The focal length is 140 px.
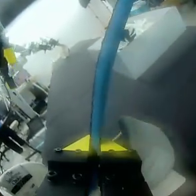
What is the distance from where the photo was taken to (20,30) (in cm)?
360.1

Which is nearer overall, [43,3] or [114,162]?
[114,162]

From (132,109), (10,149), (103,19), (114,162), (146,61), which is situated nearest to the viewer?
(114,162)

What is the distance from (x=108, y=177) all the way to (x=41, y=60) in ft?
15.479

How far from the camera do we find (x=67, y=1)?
3734mm

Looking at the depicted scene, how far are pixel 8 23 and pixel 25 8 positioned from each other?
2.470ft

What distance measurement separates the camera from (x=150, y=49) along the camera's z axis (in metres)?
0.375

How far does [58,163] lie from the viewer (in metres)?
0.071

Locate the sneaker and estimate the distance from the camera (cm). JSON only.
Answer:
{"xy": [154, 151], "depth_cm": 12.5}

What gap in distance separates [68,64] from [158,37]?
107.7cm

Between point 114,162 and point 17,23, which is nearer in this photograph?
point 114,162

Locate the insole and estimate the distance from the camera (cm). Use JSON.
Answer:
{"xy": [111, 43], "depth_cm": 7.2}

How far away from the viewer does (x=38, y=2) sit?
347.3cm

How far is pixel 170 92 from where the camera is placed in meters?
0.273

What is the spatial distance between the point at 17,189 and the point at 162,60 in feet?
1.418

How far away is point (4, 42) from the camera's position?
0.270m

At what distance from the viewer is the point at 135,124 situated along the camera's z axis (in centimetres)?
13.1

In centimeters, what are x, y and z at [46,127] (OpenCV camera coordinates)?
(-22.0, 13.2, 57.6)

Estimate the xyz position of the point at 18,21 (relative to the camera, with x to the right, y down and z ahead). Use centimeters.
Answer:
(-255.9, -237.0, 347.5)
